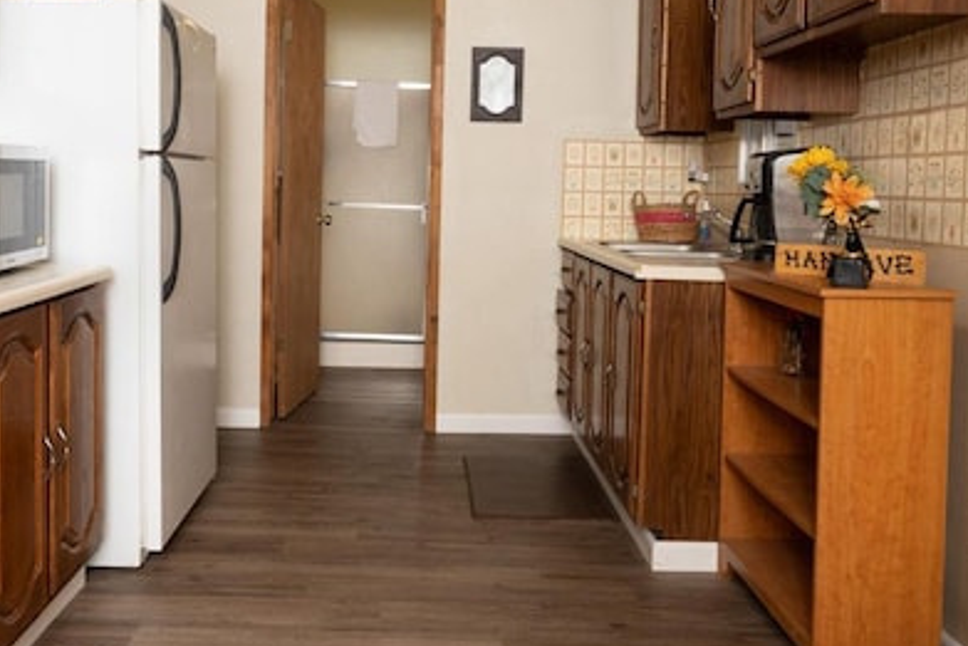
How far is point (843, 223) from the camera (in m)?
2.164
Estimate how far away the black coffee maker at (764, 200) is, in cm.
306.8
